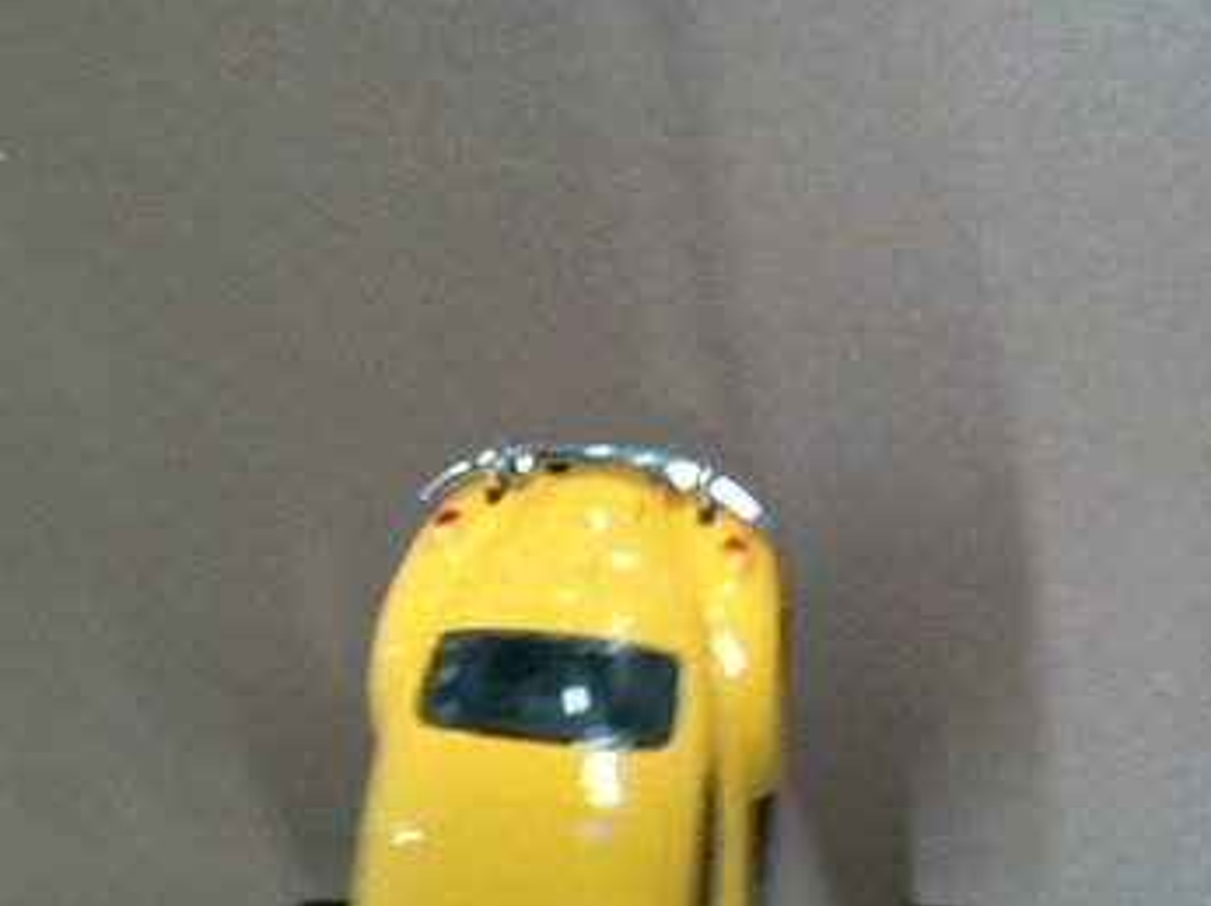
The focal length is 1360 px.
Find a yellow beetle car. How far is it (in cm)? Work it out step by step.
Location: (572, 680)
Edge pixels: (354, 868), (753, 892)
Size in pixels = √((753 − 354)² + (892 − 868)²) = 400 px
Real size ≈ 4.0 cm
Distance from the camera = focal length × real size ÷ size in pixels = 1360 × 4.0 ÷ 400 = 13.6 cm
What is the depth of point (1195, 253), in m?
0.156
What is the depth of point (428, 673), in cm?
13.5
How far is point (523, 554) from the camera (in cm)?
14.0
